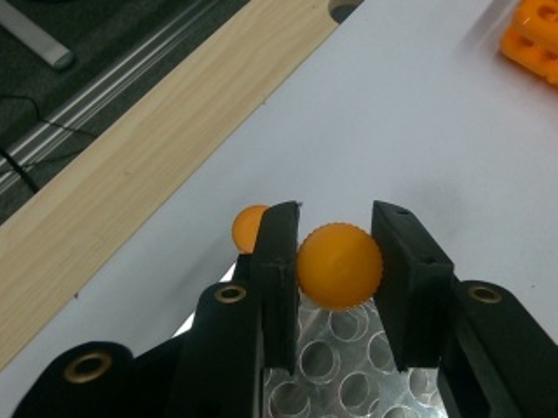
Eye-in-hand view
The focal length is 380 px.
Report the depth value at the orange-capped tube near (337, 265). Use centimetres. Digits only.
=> 8.4
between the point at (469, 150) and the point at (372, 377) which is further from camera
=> point at (469, 150)
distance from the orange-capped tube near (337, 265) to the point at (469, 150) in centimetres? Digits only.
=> 25.5
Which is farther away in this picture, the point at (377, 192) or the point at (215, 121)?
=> point at (215, 121)
